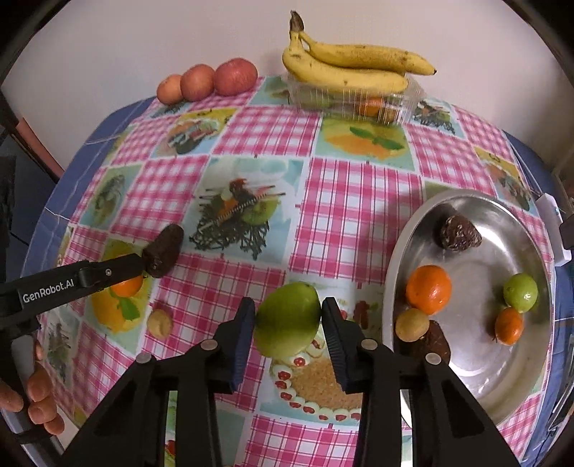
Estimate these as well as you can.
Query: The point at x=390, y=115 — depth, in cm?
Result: 23 cm.
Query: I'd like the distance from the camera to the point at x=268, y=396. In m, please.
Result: 0.15 m.
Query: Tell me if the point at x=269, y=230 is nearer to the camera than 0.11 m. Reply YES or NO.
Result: NO.
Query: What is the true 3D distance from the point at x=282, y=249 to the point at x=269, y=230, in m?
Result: 0.02 m.
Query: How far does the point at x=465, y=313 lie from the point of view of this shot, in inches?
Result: 6 in.
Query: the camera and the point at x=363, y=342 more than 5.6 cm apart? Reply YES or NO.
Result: YES.
